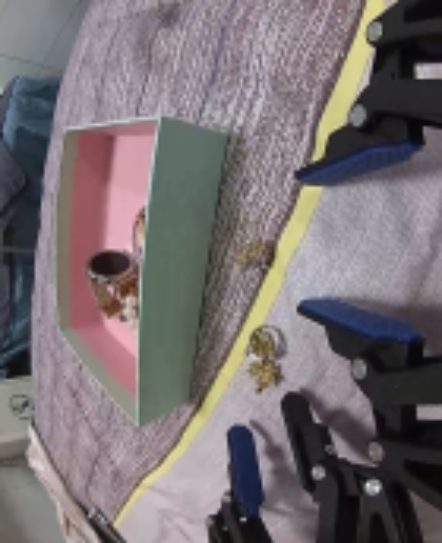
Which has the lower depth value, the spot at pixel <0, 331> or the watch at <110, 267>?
The watch at <110, 267> is nearer the lens.
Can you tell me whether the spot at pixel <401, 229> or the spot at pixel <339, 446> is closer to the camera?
The spot at pixel <401, 229> sits closer.
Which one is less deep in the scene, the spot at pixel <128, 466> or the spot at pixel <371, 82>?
I'd say the spot at pixel <371, 82>.
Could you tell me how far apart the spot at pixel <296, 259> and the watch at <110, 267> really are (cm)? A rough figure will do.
It's about 15 cm.
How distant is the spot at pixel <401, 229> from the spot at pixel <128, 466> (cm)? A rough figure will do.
Straight line: 36 cm.
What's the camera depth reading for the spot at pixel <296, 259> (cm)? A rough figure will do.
It's 14 cm away.
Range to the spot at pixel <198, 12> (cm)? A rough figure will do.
Roughly 15 cm from the viewpoint.
